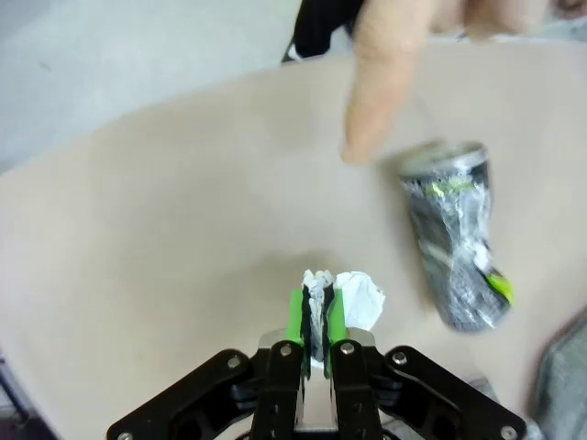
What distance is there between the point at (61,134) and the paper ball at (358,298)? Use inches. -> 47.6in
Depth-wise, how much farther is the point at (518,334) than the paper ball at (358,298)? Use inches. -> 3.4in
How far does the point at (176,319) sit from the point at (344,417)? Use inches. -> 5.6in
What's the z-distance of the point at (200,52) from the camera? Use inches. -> 38.0in
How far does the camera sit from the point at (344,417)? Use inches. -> 3.1in
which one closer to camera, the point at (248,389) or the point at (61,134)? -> The point at (248,389)
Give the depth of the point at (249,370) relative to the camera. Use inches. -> 4.0in
